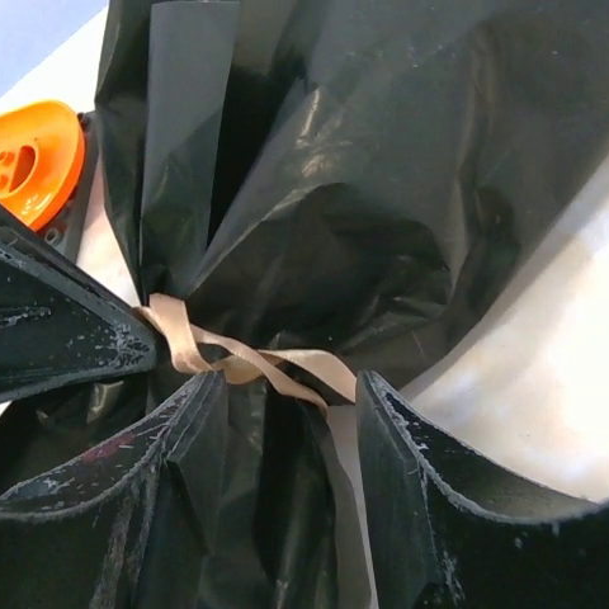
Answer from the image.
Pushing the orange toy plate at (23, 146) from its left side in the image, would it travel toward the middle or the edge of the photo? Answer: The middle.
Tapping the orange toy plate at (23, 146) on its left edge sends it which way, away from the centre or toward the centre of the image? Answer: Toward the centre.
